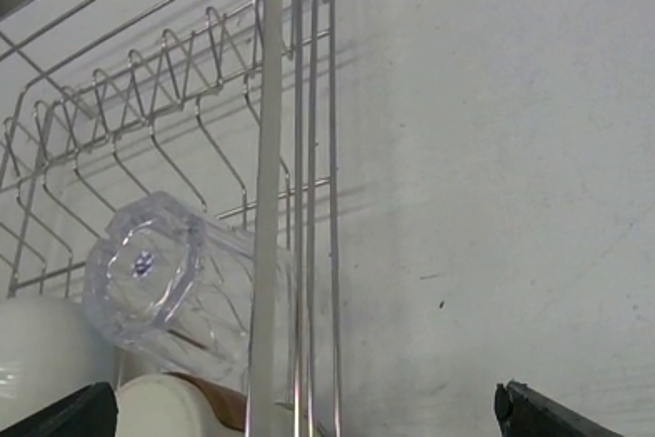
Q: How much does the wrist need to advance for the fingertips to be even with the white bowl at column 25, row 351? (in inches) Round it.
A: 5
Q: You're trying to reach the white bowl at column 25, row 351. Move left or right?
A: left
